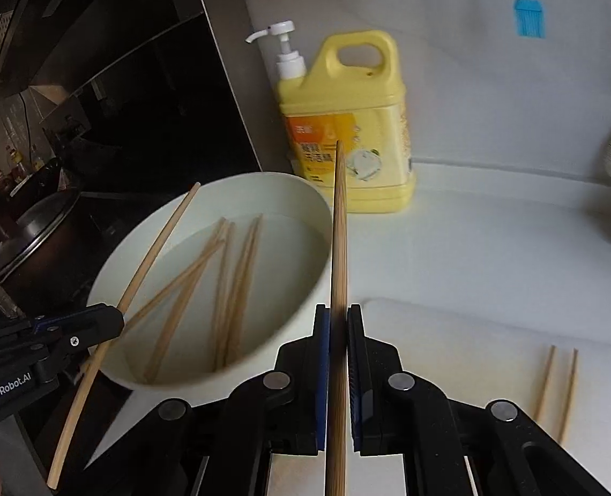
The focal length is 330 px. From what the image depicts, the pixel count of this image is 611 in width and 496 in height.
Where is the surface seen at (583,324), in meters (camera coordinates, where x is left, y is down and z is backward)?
(-0.247, 0.072, -0.212)

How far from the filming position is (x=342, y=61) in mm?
327

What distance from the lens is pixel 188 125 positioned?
446mm

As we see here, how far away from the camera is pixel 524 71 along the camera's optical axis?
10.26 inches

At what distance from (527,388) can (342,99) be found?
0.310 metres

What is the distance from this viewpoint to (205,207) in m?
0.429

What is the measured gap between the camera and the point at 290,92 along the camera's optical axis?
32.8 cm

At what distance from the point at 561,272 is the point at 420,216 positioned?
0.181m

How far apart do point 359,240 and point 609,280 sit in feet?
0.954

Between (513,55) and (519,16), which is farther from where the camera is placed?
(513,55)

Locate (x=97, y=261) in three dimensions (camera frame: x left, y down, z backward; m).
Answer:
(0.287, 0.020, -0.390)

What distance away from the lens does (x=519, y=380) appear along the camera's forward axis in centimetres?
19.7

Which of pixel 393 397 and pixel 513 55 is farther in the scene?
pixel 513 55

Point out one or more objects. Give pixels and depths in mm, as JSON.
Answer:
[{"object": "brush", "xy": [530, 14], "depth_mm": 177}]

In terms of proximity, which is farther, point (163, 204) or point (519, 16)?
point (163, 204)

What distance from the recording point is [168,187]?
597 millimetres

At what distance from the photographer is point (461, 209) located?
0.368 metres
